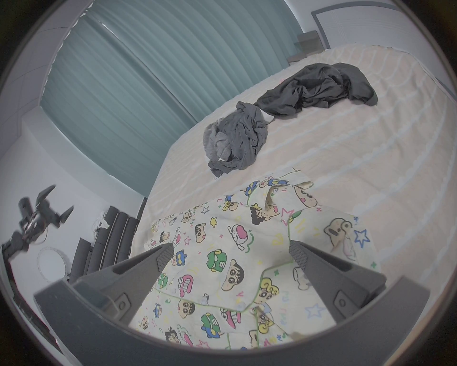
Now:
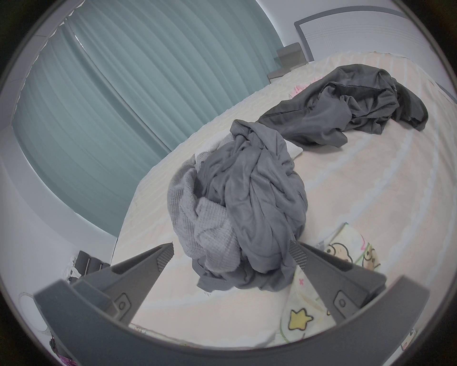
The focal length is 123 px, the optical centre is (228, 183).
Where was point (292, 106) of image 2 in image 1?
[274, 93]
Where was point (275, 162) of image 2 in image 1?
[247, 119]
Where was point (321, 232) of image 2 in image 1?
[267, 149]
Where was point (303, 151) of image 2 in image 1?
[274, 118]
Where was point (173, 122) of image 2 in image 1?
[200, 98]
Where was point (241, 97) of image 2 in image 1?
[261, 78]
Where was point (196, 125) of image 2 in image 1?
[220, 101]
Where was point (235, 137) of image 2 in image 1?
[237, 110]
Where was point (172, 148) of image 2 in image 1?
[199, 120]
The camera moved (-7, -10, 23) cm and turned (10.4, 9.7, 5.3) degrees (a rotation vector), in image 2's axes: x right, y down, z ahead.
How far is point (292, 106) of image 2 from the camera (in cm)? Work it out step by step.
Same point in image 1: (274, 93)
Lens distortion: too large to triangulate
Depth by eye ≈ 21.5 cm
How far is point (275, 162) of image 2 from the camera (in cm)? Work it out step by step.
Same point in image 1: (247, 119)
Lens distortion: too large to triangulate
Depth by eye ≈ 13.4 cm
